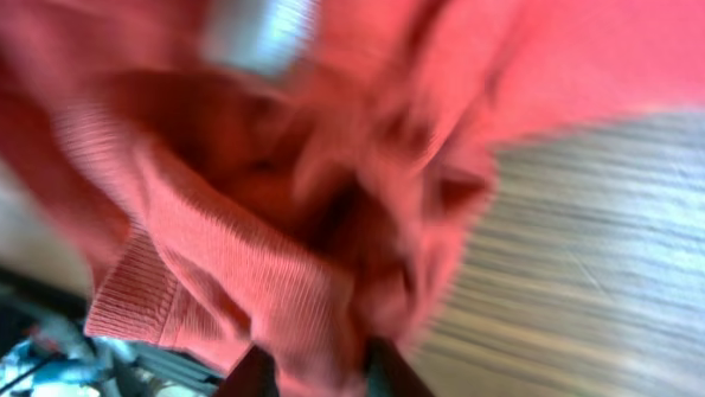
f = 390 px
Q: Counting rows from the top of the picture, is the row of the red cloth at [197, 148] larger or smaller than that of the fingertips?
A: smaller
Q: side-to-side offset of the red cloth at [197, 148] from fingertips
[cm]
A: left by 5.0
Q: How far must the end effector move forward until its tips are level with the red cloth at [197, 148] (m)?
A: 0.070
